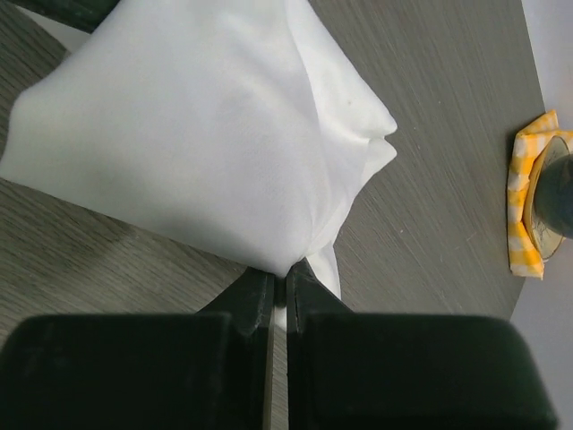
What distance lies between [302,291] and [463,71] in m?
0.42

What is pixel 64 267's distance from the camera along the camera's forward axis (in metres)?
0.18

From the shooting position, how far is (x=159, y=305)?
0.21 metres

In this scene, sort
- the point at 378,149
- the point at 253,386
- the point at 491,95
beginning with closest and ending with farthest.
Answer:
the point at 253,386
the point at 378,149
the point at 491,95

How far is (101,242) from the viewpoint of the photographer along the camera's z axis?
19.0 centimetres

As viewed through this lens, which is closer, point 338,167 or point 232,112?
point 232,112

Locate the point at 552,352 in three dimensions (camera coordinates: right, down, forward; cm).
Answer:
(42.7, 22.2, 55.9)

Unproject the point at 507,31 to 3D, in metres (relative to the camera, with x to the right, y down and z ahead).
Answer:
(0.301, -0.251, 0.476)

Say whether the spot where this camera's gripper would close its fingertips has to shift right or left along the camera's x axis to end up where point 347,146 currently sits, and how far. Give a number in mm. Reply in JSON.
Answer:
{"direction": "right", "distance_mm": 38}

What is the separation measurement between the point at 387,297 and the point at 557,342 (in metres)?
0.41

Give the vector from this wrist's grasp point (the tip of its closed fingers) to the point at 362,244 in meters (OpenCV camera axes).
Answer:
(0.072, 0.009, 0.177)

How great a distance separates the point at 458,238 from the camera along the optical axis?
1.459ft

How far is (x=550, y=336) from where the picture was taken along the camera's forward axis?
57.6 cm

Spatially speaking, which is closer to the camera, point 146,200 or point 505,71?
point 146,200

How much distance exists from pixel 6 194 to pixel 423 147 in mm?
355

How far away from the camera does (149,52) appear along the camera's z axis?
121 millimetres

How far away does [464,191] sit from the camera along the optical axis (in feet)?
1.45

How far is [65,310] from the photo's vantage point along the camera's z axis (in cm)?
18.2

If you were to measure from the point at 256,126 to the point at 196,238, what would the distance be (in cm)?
4.7

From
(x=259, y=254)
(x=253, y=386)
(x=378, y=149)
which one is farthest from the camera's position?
(x=378, y=149)

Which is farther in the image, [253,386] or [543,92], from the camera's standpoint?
[543,92]

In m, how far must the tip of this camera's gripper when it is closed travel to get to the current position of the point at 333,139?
0.08

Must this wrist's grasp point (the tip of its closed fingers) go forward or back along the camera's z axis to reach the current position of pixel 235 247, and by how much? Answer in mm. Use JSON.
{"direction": "back", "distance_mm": 26}

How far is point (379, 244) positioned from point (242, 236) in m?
0.24

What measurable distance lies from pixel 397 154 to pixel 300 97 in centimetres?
22.7

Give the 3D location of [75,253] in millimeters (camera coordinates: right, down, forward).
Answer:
(-111, 21, 182)

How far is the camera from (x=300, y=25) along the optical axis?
0.575ft
